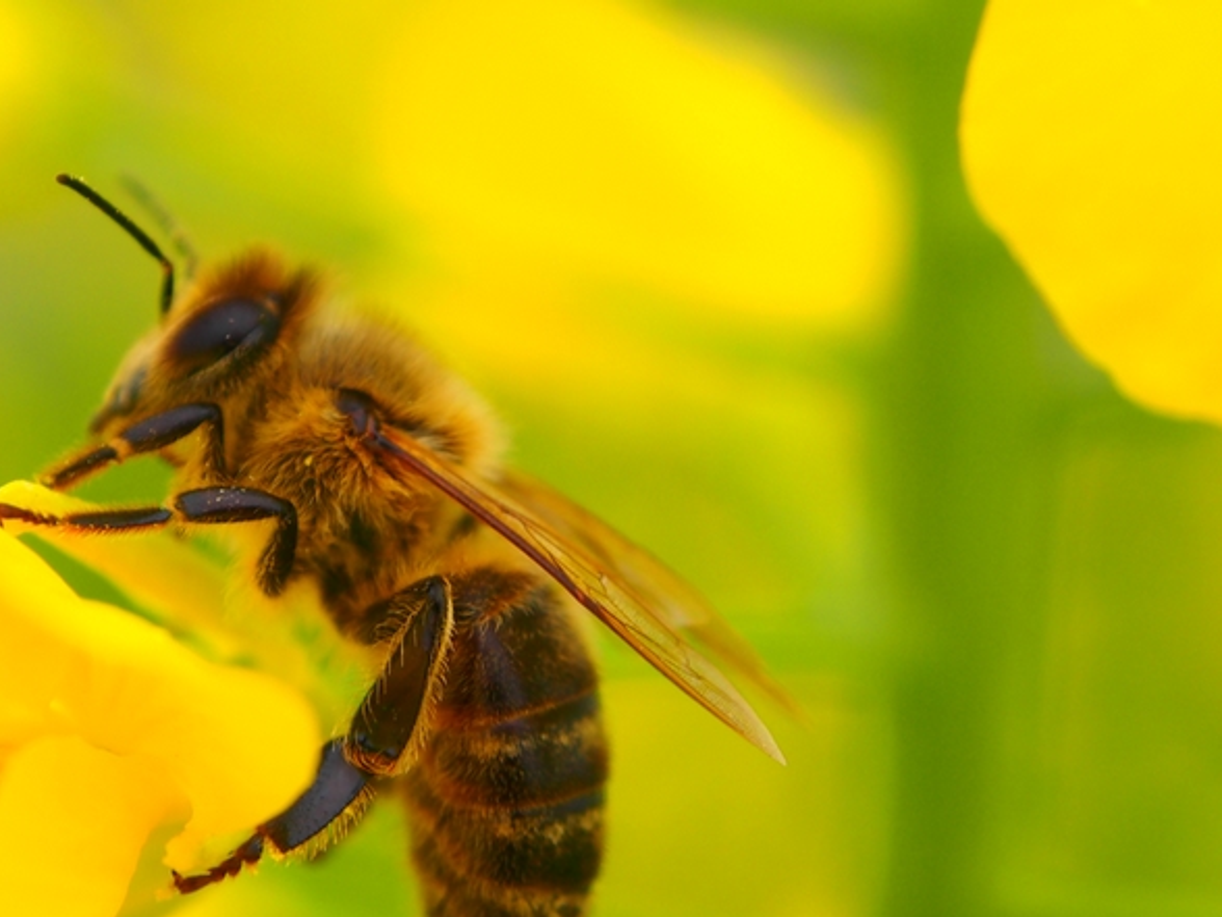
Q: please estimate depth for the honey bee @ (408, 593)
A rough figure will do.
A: About 6 cm.
